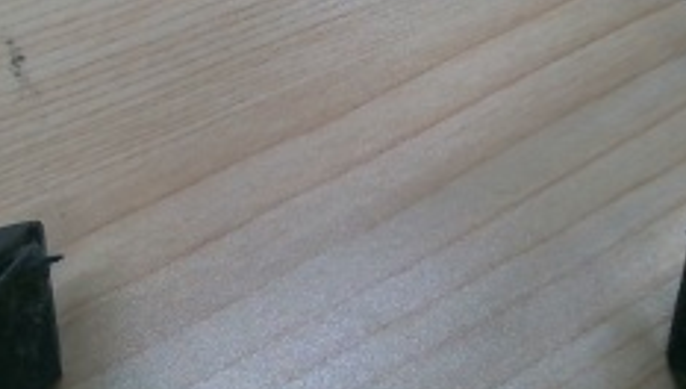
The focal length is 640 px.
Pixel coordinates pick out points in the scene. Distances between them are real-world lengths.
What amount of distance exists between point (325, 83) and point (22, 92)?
0.056m

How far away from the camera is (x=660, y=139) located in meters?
0.117

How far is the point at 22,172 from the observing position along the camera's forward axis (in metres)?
0.106

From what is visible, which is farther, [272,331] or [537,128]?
[537,128]

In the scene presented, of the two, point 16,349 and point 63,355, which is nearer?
point 16,349

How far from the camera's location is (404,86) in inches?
4.69

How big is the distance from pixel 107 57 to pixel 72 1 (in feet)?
0.056

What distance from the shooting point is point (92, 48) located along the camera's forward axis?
120mm

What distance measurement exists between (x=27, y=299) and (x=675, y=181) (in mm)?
103

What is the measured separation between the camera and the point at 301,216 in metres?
0.106

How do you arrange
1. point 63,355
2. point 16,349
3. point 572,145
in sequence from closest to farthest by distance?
point 16,349 < point 63,355 < point 572,145

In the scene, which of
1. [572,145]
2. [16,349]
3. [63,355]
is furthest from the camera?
[572,145]

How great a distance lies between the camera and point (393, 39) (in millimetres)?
124

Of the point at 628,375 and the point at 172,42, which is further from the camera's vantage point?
the point at 172,42

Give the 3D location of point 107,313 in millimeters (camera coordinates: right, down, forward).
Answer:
(-37, 18, 96)

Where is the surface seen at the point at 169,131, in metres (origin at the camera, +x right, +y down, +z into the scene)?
(-0.031, -0.011, 0.112)

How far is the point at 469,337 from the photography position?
98mm

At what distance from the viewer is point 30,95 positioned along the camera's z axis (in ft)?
0.374

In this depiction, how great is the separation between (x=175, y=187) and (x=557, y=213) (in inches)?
2.52

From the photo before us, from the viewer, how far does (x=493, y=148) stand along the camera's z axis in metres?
0.114

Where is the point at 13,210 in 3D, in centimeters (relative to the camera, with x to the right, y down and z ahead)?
(-5.5, 0.3, 10.3)

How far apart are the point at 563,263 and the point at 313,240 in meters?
0.040
